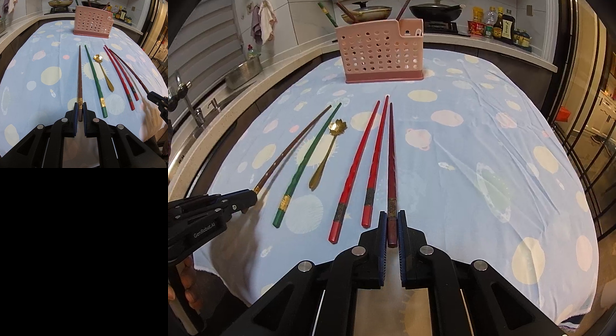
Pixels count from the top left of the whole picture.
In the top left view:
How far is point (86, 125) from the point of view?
0.074m

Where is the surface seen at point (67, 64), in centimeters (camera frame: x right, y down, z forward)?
(-4.2, -4.9, 19.4)

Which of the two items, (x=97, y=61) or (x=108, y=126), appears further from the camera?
(x=97, y=61)

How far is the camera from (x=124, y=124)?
13.1 centimetres

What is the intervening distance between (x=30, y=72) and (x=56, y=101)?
0.108m

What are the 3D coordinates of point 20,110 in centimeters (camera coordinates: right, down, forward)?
(-12.3, 5.2, 11.2)

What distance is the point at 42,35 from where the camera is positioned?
29.0cm

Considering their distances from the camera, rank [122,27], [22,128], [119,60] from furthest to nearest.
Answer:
[122,27] > [119,60] > [22,128]

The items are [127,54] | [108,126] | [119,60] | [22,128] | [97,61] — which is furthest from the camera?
[127,54]

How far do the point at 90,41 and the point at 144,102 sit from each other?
29.7cm

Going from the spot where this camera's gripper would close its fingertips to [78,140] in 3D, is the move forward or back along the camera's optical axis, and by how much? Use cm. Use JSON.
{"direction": "back", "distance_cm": 2.4}

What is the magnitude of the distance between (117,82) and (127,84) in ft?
0.110

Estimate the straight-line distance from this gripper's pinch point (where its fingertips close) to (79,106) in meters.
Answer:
0.004

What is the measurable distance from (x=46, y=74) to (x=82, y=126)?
0.133 m

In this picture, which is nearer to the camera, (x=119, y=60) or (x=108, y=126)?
(x=108, y=126)

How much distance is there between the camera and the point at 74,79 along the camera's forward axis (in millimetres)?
173

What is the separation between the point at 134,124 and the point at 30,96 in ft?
0.747

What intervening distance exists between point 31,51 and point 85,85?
0.218m

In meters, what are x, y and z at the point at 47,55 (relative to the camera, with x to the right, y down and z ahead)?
(-0.107, -0.084, 0.206)

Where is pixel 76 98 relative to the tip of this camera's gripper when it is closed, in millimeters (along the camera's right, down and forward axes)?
(-8, -7, 18)

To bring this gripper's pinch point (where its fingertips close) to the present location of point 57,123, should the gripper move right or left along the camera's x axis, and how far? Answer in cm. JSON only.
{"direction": "left", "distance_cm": 1.8}

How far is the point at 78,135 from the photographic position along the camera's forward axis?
4.39 inches

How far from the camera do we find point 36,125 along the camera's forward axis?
0.349ft

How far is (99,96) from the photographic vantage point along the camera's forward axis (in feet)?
0.515

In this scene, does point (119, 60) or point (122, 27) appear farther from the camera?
point (122, 27)

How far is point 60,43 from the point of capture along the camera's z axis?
0.826ft

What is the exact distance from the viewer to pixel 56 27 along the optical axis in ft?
1.174
